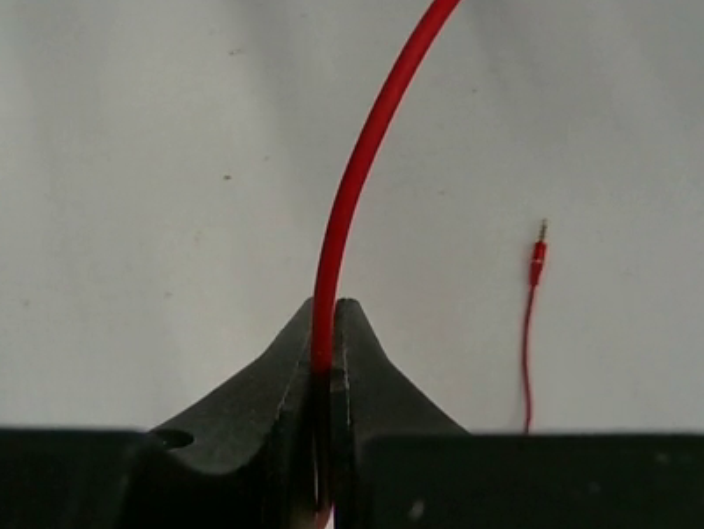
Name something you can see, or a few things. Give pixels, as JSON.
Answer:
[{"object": "cord", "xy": [404, 71]}]

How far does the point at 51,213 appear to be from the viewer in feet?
1.125

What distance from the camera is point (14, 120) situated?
1.150ft

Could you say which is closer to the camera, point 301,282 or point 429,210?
point 301,282

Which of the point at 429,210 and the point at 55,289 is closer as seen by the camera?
the point at 55,289

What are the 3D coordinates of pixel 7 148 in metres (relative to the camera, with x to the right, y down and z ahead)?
(-0.174, -0.059, 0.346)

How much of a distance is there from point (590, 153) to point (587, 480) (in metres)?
0.413

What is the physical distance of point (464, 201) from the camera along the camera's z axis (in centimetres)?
39.1

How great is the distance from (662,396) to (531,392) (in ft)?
0.263

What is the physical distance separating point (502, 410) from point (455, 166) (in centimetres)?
13.8

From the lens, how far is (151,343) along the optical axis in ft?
1.107

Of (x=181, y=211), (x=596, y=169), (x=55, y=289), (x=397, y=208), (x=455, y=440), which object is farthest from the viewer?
(x=596, y=169)

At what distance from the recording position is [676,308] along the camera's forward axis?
40.1cm

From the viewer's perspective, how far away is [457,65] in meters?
0.413

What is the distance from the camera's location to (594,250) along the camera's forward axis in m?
0.400

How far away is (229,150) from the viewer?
1.214ft

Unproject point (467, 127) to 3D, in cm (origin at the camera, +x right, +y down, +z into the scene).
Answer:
(6.9, -8.1, 40.3)

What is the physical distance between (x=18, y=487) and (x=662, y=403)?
1.329ft
